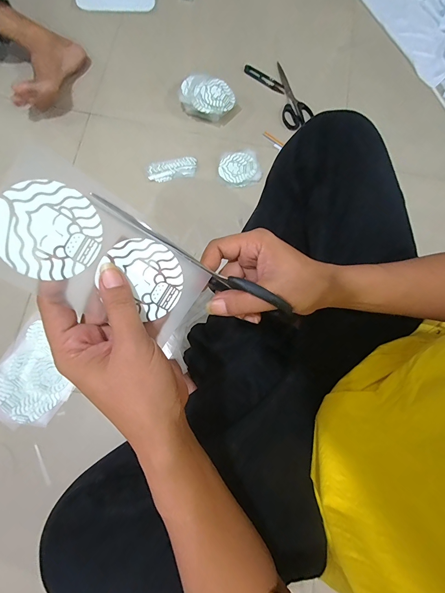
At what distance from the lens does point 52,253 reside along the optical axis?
0.705ft

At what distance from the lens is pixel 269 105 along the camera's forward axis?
2.410ft

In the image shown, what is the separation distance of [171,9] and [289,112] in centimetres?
44.2

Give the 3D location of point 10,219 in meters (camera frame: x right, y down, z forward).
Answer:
(-0.140, -0.051, 0.198)

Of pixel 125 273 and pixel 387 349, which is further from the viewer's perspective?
pixel 387 349

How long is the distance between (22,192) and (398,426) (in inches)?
15.45

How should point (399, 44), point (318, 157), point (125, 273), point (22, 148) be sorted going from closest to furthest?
1. point (125, 273)
2. point (318, 157)
3. point (22, 148)
4. point (399, 44)

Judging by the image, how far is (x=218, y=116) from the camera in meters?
0.687

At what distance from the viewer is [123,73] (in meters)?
0.714

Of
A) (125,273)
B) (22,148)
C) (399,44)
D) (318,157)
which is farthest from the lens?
(399,44)

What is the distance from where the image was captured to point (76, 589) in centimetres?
31.1

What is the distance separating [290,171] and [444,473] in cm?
36.6

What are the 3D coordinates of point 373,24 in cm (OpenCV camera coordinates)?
(41.1, -74.1, 81.8)

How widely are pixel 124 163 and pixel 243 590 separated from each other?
728 millimetres

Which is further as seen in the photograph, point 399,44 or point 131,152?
point 399,44

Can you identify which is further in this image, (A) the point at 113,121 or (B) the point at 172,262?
(A) the point at 113,121

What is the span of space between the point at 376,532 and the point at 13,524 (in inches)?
21.31

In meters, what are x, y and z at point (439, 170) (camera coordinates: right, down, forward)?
(0.514, -0.299, 0.710)

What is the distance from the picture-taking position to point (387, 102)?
0.757 meters

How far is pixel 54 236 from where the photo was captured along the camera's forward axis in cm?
21.4

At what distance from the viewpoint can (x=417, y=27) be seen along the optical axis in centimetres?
83.4

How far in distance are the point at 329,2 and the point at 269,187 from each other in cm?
80.3

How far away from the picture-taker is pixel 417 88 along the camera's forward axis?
787 millimetres
